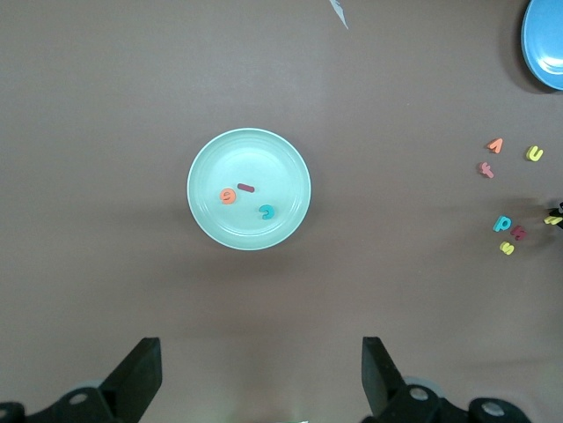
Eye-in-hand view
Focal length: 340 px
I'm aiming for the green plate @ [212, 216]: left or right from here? left
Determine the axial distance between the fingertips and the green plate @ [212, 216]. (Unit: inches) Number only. 15.8
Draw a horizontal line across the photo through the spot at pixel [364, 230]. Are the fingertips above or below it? below
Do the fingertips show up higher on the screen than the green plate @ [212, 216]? no
